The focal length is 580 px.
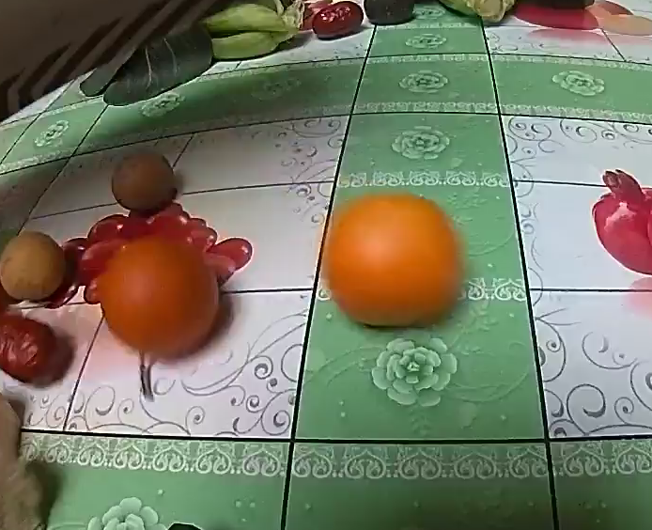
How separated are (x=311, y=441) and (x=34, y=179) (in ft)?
0.66

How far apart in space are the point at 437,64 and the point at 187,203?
13.1 centimetres

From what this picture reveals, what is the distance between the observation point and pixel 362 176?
0.20 m

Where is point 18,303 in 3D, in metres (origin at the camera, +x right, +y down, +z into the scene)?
(-0.111, 0.008, 0.186)

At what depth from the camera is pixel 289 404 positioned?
0.14m

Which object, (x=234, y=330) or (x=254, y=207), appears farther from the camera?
(x=254, y=207)

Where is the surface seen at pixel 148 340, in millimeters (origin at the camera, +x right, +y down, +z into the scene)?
(-46, 18, 144)

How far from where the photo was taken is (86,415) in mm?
145

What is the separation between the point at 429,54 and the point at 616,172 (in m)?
0.12

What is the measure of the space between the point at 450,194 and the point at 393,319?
2.41 inches

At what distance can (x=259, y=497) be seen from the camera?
4.69 inches

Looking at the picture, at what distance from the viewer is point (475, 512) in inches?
4.23

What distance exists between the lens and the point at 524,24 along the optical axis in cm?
28.9

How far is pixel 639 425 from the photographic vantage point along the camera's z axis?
0.11 m

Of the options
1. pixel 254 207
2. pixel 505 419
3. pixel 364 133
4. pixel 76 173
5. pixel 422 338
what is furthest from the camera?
pixel 76 173

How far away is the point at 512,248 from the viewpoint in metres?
0.16

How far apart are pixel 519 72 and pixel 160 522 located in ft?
0.74

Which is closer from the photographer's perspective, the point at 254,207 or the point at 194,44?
the point at 254,207

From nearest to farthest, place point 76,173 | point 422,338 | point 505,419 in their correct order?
point 505,419
point 422,338
point 76,173

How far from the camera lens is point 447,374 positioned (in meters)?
0.13

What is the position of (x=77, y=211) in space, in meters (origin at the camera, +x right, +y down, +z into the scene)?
(-0.100, -0.024, 0.217)

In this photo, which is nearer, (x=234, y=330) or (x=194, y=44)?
(x=234, y=330)

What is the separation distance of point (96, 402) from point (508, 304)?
0.12 metres
